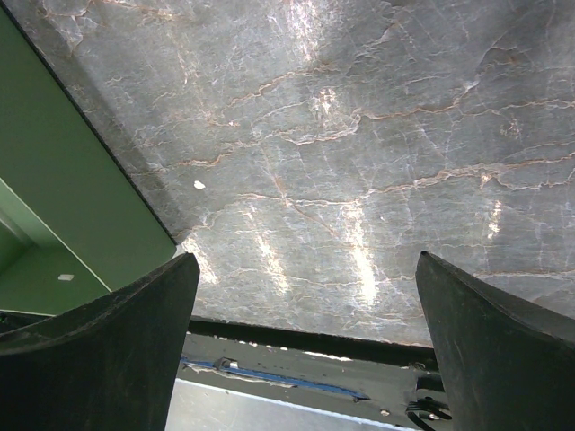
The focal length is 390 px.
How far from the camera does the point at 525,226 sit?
0.180m

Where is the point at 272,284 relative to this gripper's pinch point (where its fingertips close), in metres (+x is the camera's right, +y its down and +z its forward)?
(-0.018, 0.032, 0.136)

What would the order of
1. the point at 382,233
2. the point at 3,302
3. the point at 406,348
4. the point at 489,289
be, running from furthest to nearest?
the point at 3,302 > the point at 406,348 > the point at 382,233 > the point at 489,289

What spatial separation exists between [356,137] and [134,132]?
12.9cm

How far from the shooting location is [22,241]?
0.360 metres

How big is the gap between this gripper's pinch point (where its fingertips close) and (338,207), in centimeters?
7.0

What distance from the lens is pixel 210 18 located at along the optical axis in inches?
6.48

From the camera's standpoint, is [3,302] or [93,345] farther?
[3,302]

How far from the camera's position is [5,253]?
1.149ft

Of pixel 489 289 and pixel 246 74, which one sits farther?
pixel 246 74

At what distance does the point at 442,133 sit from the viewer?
6.42 inches

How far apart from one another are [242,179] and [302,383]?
25.1cm

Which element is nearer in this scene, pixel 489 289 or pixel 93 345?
pixel 93 345

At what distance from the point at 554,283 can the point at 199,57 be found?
0.213m

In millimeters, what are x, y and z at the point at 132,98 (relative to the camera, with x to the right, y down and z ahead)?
(-81, -62, 209)

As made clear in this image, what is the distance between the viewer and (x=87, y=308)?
94 millimetres

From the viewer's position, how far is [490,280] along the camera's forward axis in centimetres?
21.0

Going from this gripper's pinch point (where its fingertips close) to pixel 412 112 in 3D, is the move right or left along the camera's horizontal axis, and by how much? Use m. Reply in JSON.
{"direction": "right", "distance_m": 0.046}

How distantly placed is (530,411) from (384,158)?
127 millimetres

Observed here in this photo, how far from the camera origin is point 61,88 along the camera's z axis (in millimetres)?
220

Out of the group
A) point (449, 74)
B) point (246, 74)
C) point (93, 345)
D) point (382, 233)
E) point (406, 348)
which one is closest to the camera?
point (93, 345)

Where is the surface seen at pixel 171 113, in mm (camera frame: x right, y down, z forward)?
(-61, -54, 207)

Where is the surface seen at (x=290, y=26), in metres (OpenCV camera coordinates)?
(0.001, -0.076, 0.155)

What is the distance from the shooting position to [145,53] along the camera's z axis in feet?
0.614

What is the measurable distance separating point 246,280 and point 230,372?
0.578 feet

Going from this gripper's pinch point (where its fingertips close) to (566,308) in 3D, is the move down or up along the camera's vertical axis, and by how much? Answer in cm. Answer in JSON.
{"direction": "down", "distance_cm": 3.4}

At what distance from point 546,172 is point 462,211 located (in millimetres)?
41
